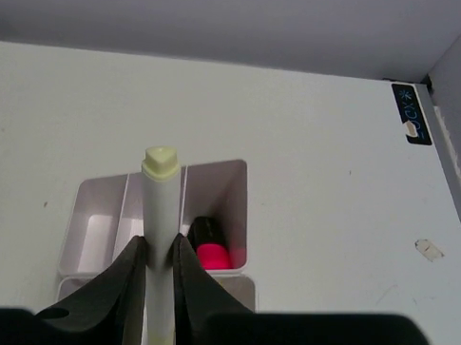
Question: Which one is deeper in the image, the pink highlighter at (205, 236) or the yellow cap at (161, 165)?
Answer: The pink highlighter is the more distant one.

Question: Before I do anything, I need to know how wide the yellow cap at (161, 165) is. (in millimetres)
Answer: 12 millimetres or so.

